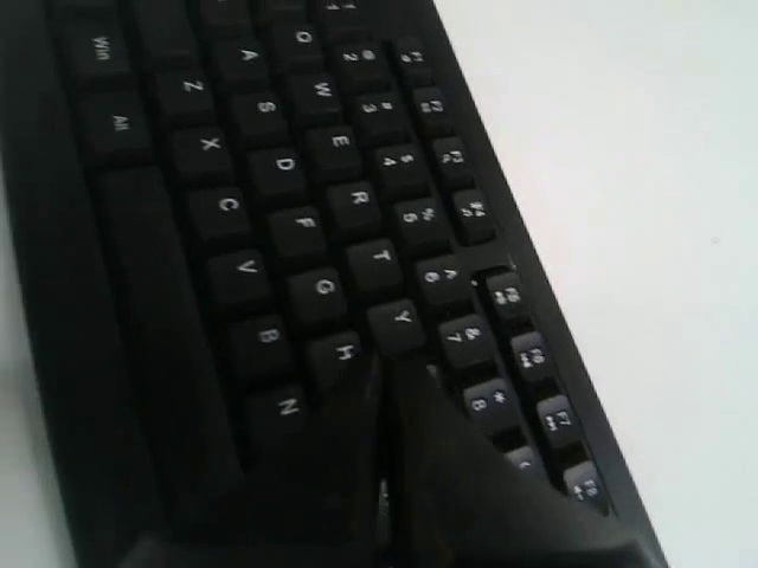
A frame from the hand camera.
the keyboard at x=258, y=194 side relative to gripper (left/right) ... left
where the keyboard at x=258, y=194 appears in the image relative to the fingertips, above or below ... above
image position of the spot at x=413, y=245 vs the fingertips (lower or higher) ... higher
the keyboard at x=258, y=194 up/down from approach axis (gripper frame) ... 3cm up
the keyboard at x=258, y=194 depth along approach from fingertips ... 6cm
